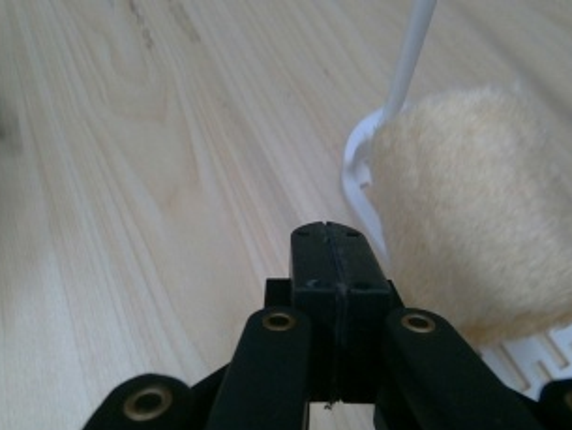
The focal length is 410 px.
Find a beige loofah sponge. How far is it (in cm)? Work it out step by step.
Location: (503, 261)
Endpoints: (409, 111), (544, 328)
Apparent span = √((544 − 409)² + (328 − 111)²) = 256 px
True span ≈ 7.8 cm
Distance = focal length × true span ÷ apparent span = 410 × 7.8 ÷ 256 = 12.5 cm
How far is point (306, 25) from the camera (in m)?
0.245
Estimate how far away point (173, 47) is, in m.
0.237
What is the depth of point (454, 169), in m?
0.127
